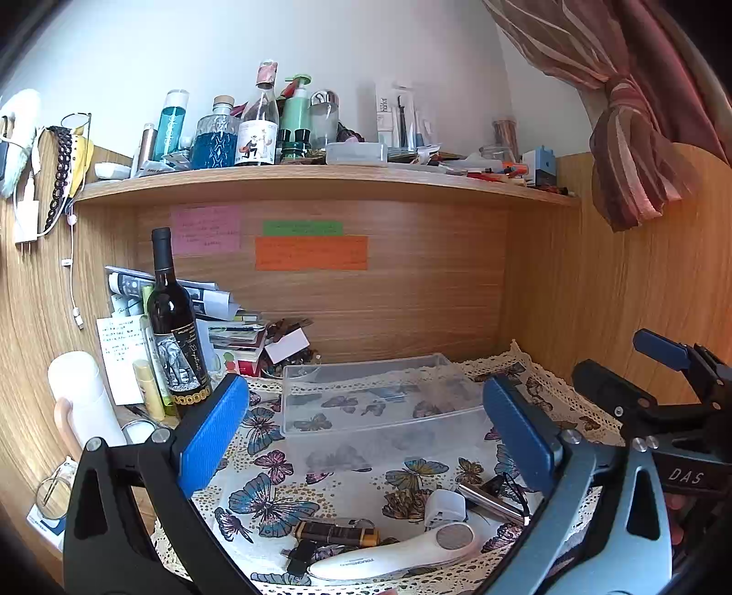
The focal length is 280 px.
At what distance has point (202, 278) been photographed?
0.47 m

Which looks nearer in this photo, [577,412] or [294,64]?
[577,412]

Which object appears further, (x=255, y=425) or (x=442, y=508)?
(x=255, y=425)

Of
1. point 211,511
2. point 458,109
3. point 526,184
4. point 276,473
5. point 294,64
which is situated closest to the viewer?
point 211,511

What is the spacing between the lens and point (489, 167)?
324 millimetres

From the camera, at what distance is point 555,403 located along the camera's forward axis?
0.39 meters

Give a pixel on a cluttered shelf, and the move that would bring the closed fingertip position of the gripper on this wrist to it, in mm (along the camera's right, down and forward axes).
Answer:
(320, 181), offset (-51, -163, 165)

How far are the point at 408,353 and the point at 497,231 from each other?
1.084 feet

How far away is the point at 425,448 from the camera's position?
305mm

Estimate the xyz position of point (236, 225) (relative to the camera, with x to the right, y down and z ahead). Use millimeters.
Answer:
(-234, -125, 458)

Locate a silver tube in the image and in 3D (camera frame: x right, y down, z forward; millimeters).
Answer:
(488, 503), at (124, 211, 206)

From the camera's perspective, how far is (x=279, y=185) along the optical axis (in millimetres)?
311

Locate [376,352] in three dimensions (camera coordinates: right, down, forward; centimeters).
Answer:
(2.0, 11.6, 56.9)

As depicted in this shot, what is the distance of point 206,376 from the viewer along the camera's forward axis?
0.35 metres

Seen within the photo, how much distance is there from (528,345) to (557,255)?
0.19 m

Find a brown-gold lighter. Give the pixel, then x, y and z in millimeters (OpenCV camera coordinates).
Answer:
(335,532), at (-28, 218, 189)

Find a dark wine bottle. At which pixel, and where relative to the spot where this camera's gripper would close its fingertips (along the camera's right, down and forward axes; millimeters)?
[175, 328], offset (-243, 8, 166)

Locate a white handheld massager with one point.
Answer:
(394, 551)

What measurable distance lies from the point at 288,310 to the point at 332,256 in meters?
0.13

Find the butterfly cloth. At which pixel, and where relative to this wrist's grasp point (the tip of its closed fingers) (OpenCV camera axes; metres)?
(274, 463), offset (-0.112, 0.171, 0.157)

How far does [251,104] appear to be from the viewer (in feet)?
0.92

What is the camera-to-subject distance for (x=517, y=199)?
35.8cm

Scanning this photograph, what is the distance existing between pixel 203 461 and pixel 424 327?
0.54 metres
